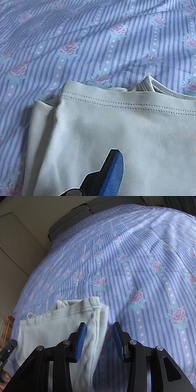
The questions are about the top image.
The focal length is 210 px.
the folded shirt @ x=183, y=142 camera range = 16cm.
line length the surface at x=169, y=135 to the surface at x=115, y=71 = 10cm.
depth reading for the surface at x=82, y=109 = 19cm.
the surface at x=169, y=135 range from camera = 17cm.
range the surface at x=173, y=173 to the folded shirt @ x=183, y=142 = 3cm.
the surface at x=56, y=69 camera depth = 24cm.
the surface at x=149, y=114 distance from the surface at x=82, y=109 = 6cm.
proximity winner the surface at x=115, y=71 vs the surface at x=149, y=114 = The surface at x=149, y=114.
